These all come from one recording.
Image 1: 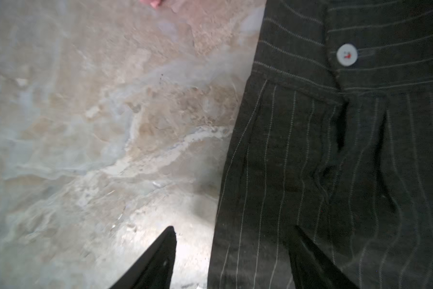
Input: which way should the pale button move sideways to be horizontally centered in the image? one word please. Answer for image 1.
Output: left
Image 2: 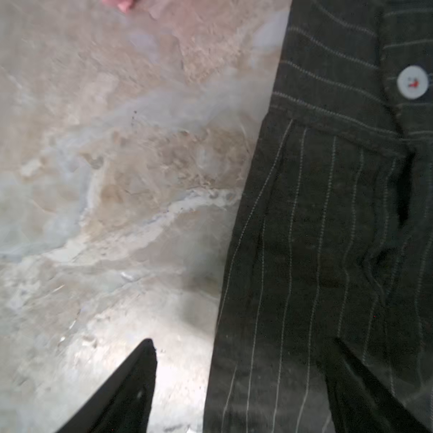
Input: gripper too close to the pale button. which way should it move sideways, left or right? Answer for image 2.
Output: left
